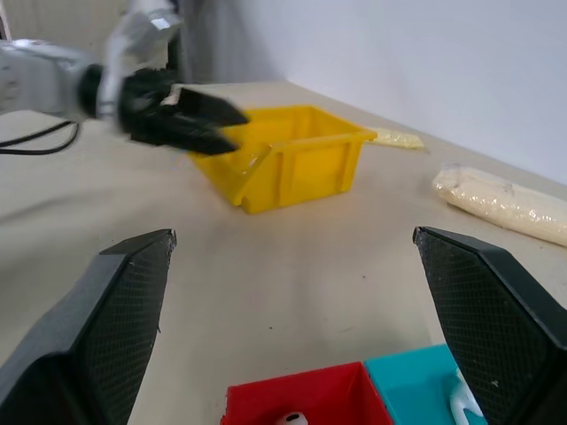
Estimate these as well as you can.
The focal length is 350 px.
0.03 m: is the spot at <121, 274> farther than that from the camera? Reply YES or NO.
YES.

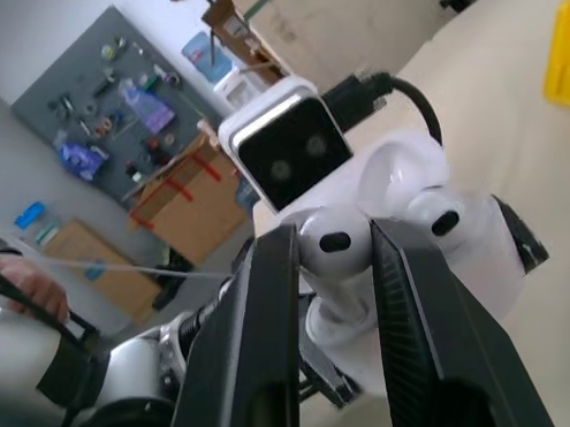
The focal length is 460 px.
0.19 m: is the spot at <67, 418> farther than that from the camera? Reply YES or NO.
YES.

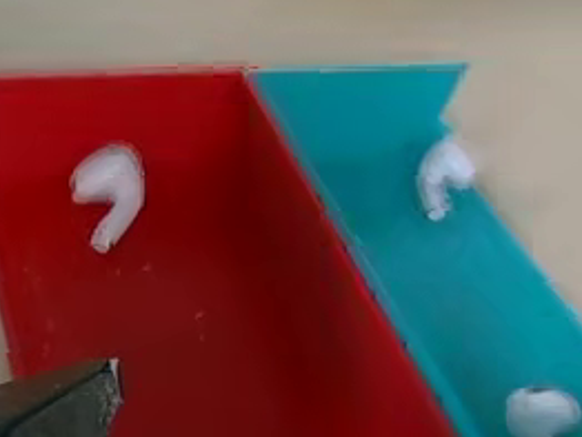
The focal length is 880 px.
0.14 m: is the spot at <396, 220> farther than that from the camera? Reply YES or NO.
YES.

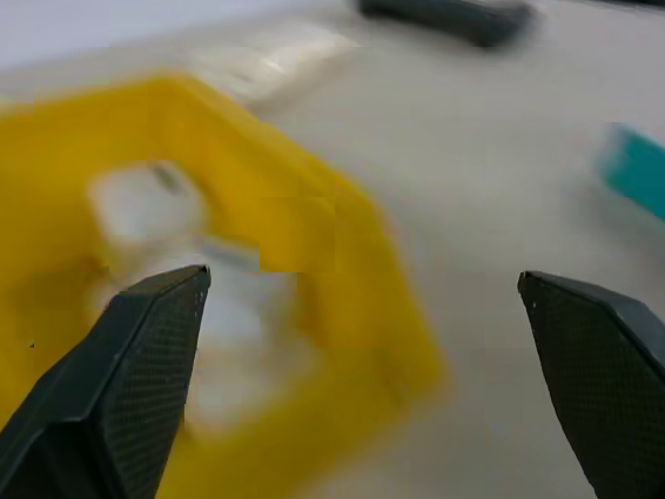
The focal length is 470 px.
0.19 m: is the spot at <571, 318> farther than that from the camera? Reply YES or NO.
NO.

